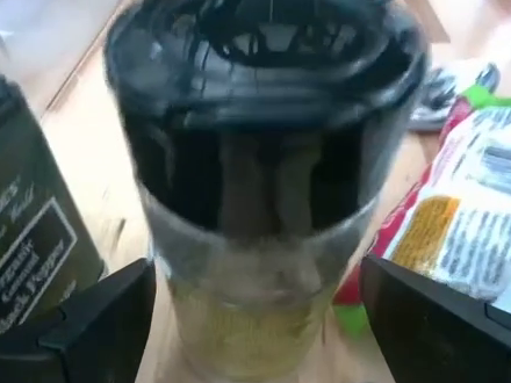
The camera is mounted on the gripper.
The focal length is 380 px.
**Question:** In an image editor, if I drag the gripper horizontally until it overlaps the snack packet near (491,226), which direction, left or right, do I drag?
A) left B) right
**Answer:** B

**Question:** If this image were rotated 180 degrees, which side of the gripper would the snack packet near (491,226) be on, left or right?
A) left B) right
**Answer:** A

